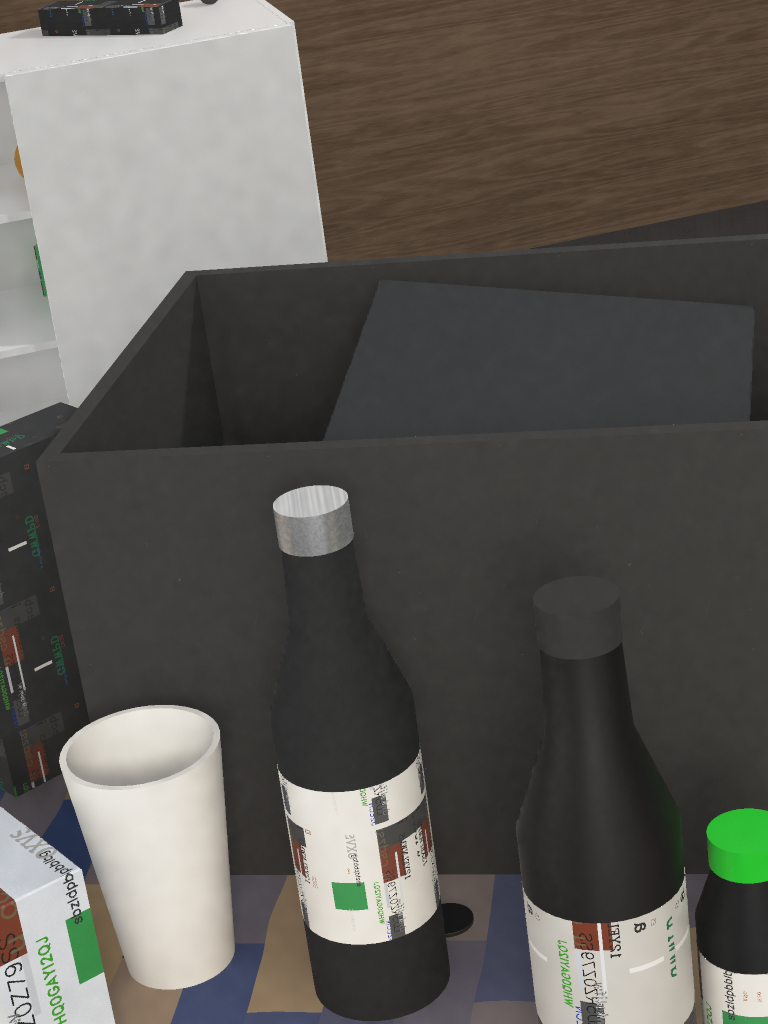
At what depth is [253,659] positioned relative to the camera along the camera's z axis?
0.964 m

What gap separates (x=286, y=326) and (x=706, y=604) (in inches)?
13.69

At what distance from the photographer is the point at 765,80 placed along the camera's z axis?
459.7cm

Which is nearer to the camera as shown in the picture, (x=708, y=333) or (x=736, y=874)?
(x=736, y=874)

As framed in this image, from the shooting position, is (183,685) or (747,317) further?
(747,317)

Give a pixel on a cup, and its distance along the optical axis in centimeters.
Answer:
(157,838), 90.0 centimeters

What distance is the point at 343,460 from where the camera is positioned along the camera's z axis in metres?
0.913

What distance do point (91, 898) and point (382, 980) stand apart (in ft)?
0.606

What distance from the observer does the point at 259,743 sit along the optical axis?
983 millimetres

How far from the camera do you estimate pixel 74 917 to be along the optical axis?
2.827ft

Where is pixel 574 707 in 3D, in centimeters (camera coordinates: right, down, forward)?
(6.6, 6.8, 73.6)

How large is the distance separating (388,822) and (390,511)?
5.43 inches

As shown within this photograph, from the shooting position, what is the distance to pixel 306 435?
1.191m

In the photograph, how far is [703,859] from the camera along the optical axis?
968mm

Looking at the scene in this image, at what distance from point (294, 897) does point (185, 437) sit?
0.875 feet

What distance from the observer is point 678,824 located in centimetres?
76.3

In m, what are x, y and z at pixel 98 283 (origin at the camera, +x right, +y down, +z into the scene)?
(-0.366, -0.293, 2.720)

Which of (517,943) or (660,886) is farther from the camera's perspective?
(517,943)
